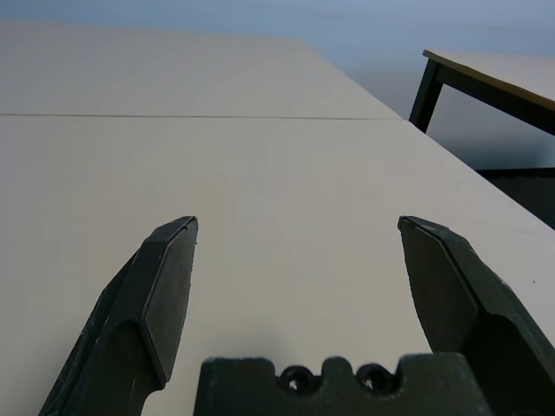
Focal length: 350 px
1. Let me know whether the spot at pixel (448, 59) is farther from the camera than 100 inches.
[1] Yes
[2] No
2
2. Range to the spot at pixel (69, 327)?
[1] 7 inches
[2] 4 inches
1
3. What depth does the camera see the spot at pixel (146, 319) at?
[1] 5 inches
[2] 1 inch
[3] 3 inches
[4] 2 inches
3
